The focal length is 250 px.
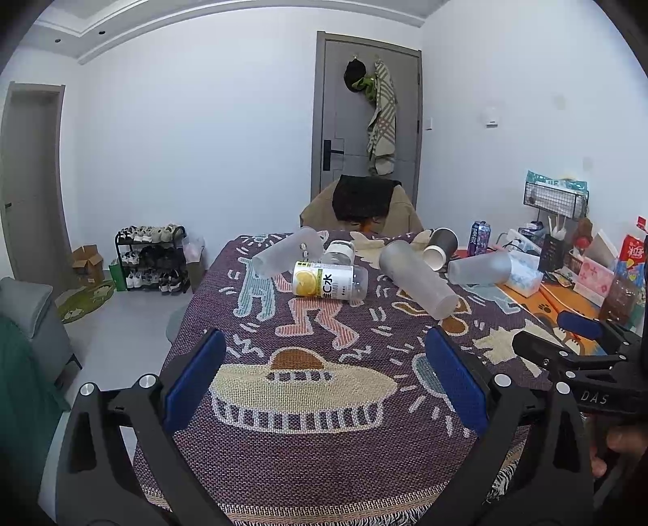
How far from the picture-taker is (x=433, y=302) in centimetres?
38.3

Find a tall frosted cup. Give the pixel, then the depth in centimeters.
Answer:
(419, 280), 42.7 centimeters

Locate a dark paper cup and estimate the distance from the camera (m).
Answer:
[440, 248], 0.562 m

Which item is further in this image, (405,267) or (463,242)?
(463,242)

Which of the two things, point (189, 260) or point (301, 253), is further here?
point (189, 260)

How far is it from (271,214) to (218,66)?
51.51 inches

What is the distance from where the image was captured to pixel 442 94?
1.375 m

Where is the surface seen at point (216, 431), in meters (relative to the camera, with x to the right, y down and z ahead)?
(-0.111, 0.178, 0.193)

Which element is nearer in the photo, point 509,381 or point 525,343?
point 509,381

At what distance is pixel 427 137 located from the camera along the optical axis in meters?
1.690

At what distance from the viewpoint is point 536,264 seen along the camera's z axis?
1.475 ft

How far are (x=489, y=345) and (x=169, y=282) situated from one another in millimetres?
2026

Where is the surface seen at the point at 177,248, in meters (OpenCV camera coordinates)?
(-1.121, -0.081, 1.675)

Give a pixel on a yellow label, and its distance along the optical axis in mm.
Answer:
(330, 281), 424 mm

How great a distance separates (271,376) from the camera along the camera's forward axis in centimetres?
27.7

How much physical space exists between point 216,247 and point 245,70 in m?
1.450

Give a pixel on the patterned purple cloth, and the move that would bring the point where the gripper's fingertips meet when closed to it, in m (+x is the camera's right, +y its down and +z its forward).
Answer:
(308,465), offset (-0.014, 0.158, 0.042)

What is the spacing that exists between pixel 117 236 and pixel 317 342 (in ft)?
6.734

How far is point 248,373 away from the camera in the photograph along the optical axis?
0.280 m

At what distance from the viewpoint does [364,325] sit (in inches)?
15.12

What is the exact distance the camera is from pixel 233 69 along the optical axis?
1388 millimetres
